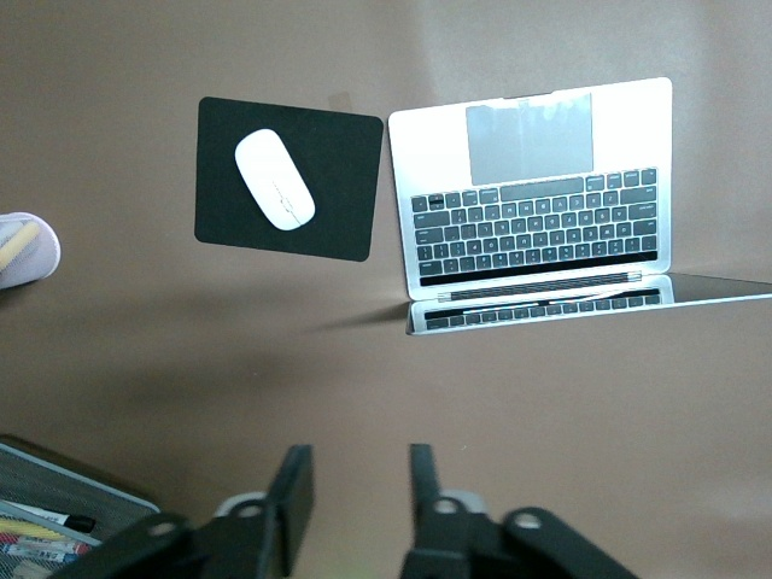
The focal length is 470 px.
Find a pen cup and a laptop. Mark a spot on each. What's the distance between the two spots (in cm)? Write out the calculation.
Pen cup: pixel (30, 252), depth ≈ 52.0 cm
Laptop: pixel (534, 198), depth ≈ 52.1 cm
Difference in the image plane ≈ 56.9 cm
Depth difference = 52.1 − 52.0 = 0.1 cm
Distance = √(difference in the image plane² + depth difference²) = √(56.9² + 0.1²) = 56.9 cm
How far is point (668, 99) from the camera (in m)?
0.497
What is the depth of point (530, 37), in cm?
49.0
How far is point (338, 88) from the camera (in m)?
0.506
